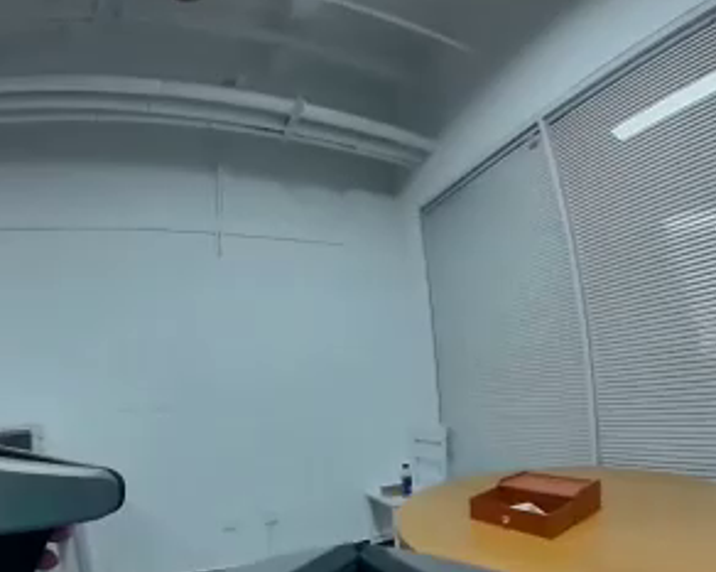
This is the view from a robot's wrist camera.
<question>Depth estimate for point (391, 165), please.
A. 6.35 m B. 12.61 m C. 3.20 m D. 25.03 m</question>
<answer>C</answer>
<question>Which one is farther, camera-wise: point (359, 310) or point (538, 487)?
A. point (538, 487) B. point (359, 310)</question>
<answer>B</answer>
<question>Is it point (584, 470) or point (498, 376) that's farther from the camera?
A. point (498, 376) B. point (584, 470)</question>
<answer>A</answer>
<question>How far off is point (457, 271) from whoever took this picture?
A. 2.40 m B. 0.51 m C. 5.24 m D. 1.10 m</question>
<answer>A</answer>
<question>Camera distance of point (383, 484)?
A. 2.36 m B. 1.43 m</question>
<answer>A</answer>
